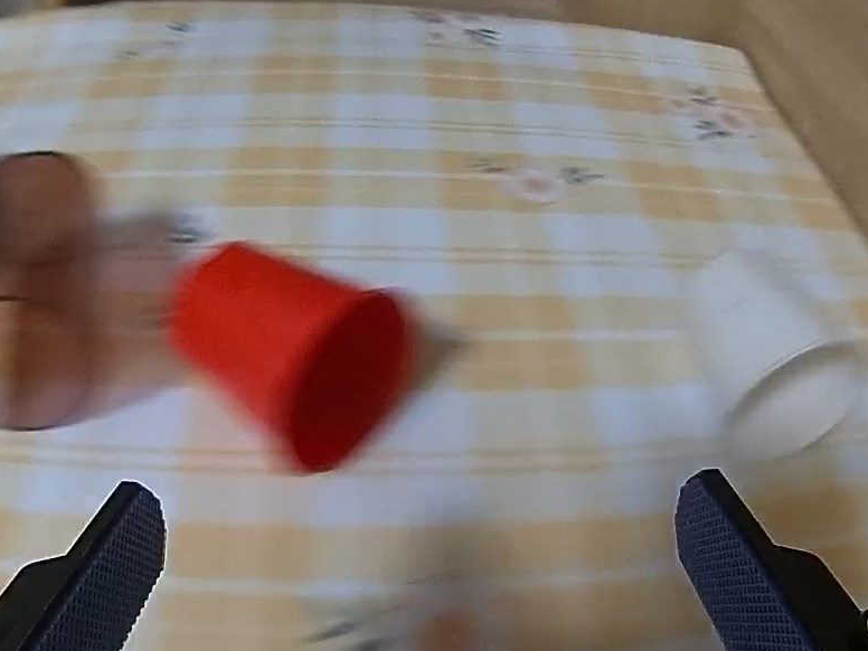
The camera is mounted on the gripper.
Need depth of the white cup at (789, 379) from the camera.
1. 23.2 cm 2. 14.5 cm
1.

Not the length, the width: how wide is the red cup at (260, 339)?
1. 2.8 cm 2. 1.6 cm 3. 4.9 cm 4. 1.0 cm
3.

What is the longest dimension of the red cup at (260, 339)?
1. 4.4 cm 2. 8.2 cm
2.

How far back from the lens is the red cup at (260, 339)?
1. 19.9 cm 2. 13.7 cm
1.

